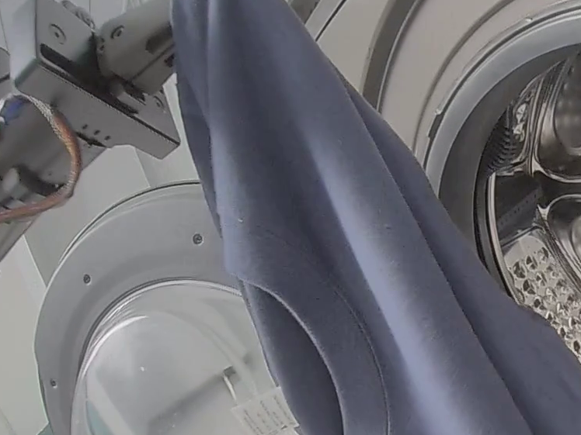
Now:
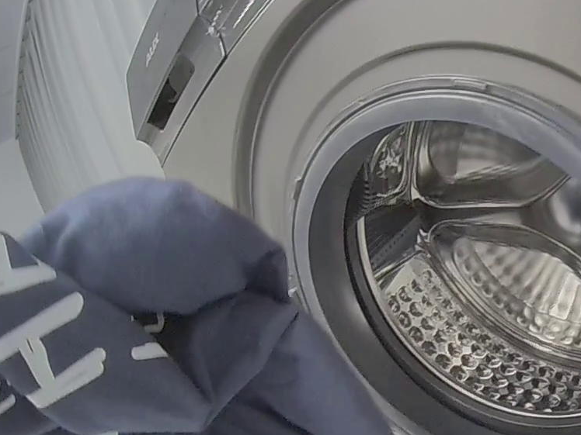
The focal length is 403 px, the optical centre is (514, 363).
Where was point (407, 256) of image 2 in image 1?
[522, 231]
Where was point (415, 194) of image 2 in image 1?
[535, 166]
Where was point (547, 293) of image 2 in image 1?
out of view
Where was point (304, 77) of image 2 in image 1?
out of view
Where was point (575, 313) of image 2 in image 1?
out of view
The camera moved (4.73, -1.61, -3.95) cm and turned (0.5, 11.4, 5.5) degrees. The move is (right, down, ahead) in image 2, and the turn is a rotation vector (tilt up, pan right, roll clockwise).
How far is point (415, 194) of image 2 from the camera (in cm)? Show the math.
Match in image 1: (535, 166)
Lens distortion: too large to triangulate
Depth ≈ 56.6 cm
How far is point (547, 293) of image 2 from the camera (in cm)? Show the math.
Match in image 1: out of view, so can't triangulate
Depth ≈ 58.5 cm
